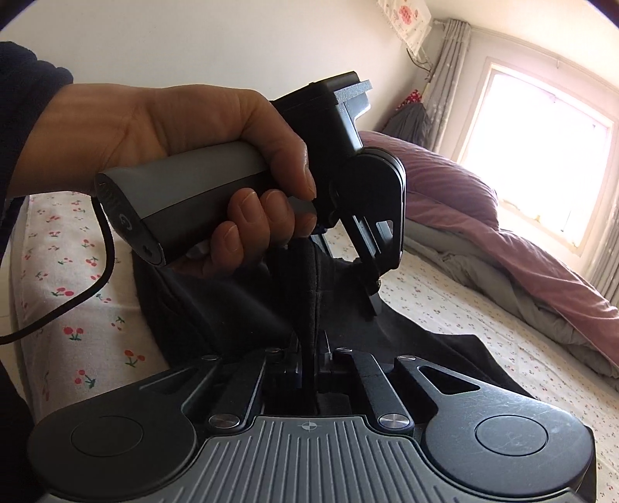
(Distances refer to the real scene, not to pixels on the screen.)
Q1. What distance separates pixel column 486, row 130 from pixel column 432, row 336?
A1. About 273.9 cm.

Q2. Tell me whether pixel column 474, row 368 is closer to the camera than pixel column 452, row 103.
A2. Yep.

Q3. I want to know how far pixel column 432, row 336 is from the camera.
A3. About 30.2 cm.

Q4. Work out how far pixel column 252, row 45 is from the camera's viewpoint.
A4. About 112.7 cm.

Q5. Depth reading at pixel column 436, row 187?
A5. About 81.3 cm.

